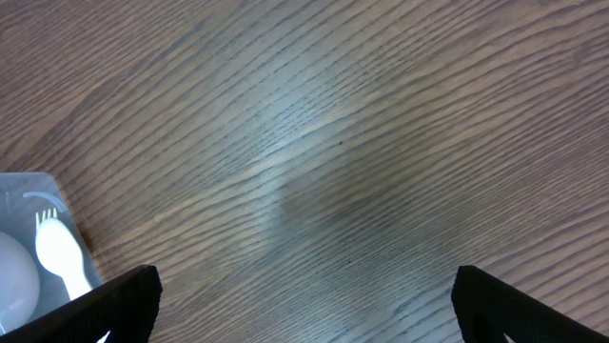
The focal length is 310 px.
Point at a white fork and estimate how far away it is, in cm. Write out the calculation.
Position in the image: (62, 252)
Opposite edges: (45, 267), (79, 248)
Apparent size = √((79 − 45)² + (267 − 248)²) = 39 px
Physical size ≈ 3.3 cm
Depth = focal length × physical size / apparent size = 310 × 3.3 / 39 = 26.2 cm
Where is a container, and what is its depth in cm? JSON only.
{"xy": [28, 191], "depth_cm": 26.8}
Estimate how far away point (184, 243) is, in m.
0.265
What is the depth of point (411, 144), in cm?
24.6
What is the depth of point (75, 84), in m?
0.262
